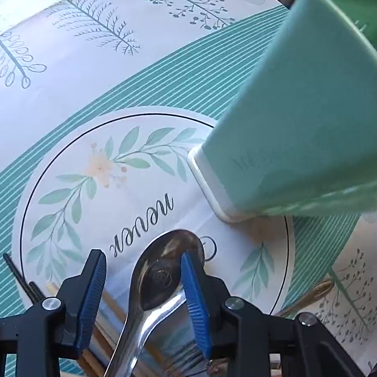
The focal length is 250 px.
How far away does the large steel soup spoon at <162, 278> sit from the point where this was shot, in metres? Close to 0.138m.
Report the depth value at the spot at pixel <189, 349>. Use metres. About 0.157m from the camera.
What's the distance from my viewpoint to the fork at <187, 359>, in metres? Around 0.155m.
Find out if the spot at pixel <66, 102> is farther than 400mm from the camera No
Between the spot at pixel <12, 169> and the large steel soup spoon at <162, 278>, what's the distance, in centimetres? Looks like 13.4cm.
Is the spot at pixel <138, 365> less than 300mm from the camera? Yes
